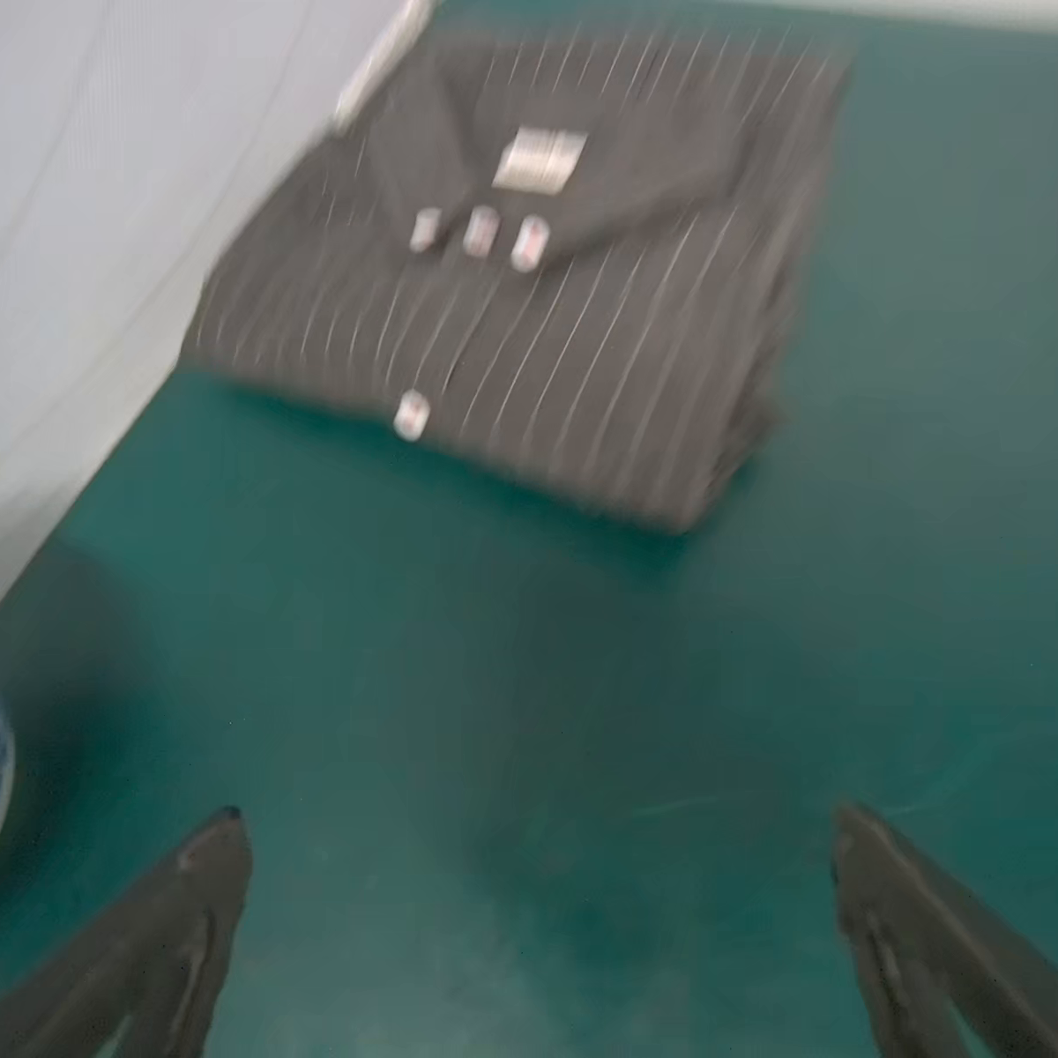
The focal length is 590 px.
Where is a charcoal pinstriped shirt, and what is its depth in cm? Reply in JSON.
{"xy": [526, 302], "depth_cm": 22.4}
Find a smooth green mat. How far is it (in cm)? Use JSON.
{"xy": [985, 642], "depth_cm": 18.7}
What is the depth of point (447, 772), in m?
0.188
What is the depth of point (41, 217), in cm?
24.7
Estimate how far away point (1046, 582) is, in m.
0.193
